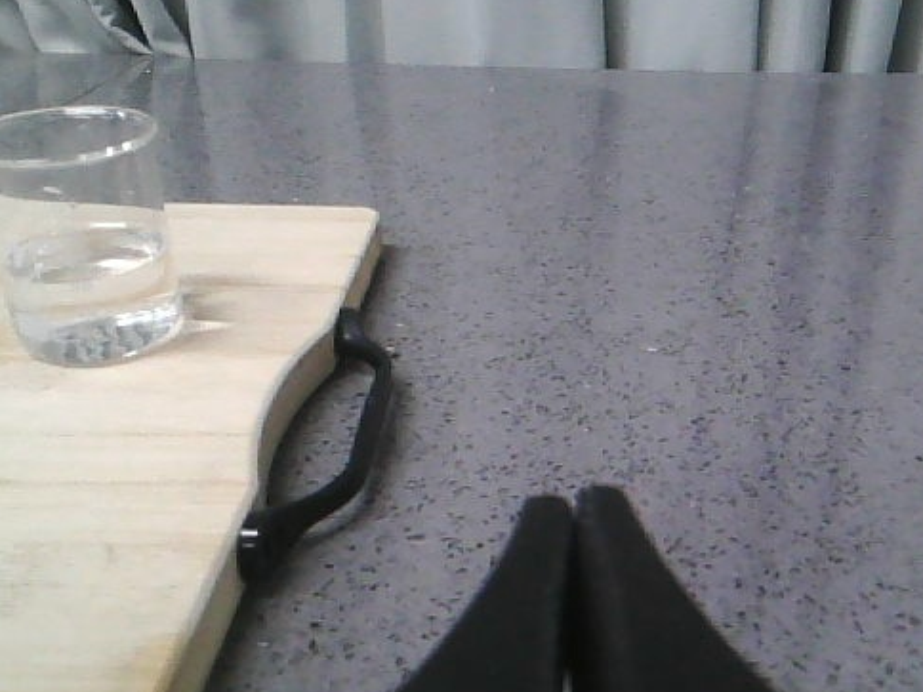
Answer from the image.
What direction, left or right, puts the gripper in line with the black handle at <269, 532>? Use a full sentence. To bring the tool in line with the black handle at <269, 532>, nudge it left.
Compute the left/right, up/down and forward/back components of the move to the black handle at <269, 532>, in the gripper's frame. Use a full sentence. In the tool frame, the offset from the fingertips to the black handle at <269, 532> is 68 mm left, 47 mm down and 75 mm forward.
